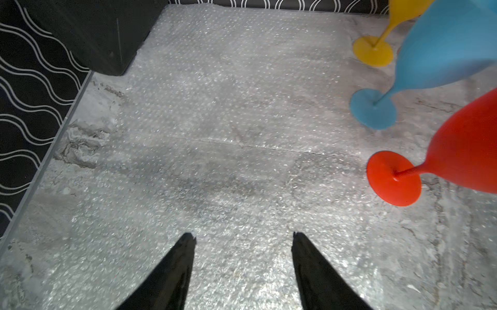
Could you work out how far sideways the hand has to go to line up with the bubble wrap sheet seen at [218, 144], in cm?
Lining my fingers up with the bubble wrap sheet seen at [218, 144] takes a sideways move of 4.4 centimeters left.

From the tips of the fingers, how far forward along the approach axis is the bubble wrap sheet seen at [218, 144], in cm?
The gripper's remaining advance to be level with the bubble wrap sheet seen at [218, 144] is 19.0 centimeters.

